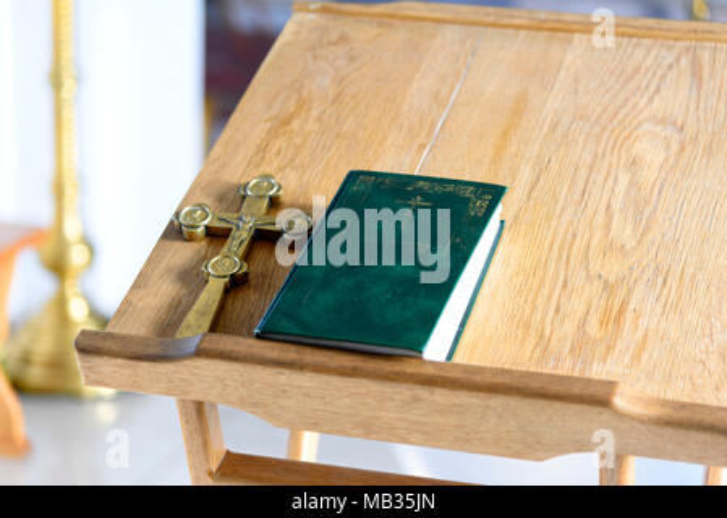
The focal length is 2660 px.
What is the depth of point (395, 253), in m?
2.167
